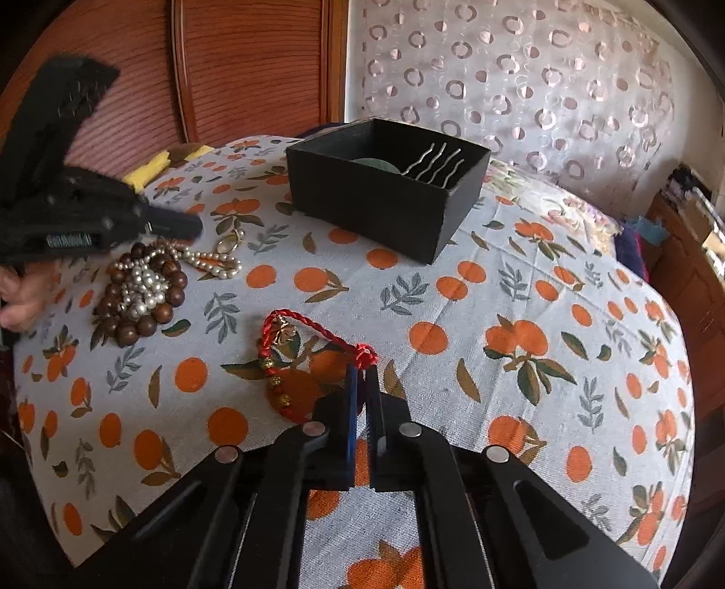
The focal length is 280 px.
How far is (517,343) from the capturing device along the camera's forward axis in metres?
0.15

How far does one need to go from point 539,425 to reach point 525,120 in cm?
202.8

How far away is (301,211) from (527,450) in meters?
0.23

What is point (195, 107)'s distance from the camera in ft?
1.97

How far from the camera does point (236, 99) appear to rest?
0.71 metres

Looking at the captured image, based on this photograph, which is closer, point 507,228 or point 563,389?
point 563,389

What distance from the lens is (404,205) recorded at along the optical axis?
0.520 ft

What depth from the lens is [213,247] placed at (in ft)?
0.63

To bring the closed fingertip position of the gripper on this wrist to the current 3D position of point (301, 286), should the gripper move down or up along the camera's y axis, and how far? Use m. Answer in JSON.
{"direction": "up", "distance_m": 0.048}

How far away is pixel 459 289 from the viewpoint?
17.1cm

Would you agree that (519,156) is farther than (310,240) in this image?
Yes

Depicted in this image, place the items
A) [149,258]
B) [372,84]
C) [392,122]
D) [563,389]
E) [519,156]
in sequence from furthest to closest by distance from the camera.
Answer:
[372,84]
[519,156]
[392,122]
[149,258]
[563,389]

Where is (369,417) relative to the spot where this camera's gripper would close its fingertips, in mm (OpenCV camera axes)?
(1, 0, -42)

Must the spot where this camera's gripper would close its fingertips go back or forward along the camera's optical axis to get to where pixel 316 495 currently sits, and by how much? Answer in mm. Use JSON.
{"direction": "back", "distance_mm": 34}

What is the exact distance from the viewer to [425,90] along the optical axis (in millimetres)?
1525

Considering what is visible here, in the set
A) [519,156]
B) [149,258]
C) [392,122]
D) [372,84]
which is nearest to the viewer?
[149,258]

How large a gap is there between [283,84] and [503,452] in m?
1.26

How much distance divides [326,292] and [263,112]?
106.5 cm

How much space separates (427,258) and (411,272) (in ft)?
0.05

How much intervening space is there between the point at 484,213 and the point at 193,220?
242mm

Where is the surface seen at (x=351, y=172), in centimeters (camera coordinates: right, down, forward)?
(-0.6, -8.4, 16.3)

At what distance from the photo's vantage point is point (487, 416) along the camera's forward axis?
118mm

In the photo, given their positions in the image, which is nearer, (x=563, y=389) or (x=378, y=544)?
(x=378, y=544)

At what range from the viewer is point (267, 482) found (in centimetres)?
5.5

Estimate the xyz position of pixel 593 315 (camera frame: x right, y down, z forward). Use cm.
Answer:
(18.0, 0.7, 16.1)

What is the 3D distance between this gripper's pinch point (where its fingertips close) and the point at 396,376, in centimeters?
1.6

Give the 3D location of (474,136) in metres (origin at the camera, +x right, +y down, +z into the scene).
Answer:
(0.805, -1.207, 1.607)
